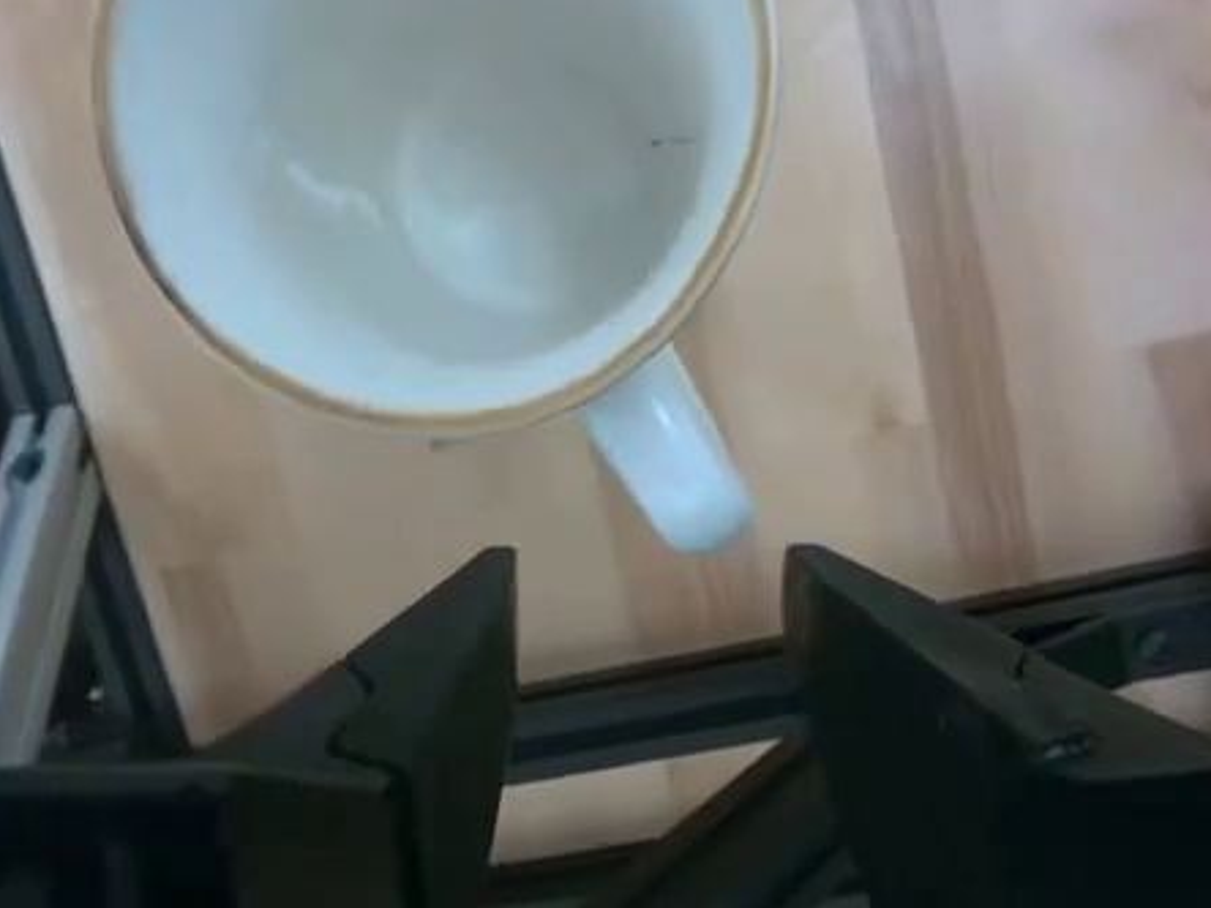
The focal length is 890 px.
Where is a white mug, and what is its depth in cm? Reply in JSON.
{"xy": [435, 118], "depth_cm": 23.4}
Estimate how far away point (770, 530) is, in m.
0.24
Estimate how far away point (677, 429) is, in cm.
14.0
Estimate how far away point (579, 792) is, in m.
0.26
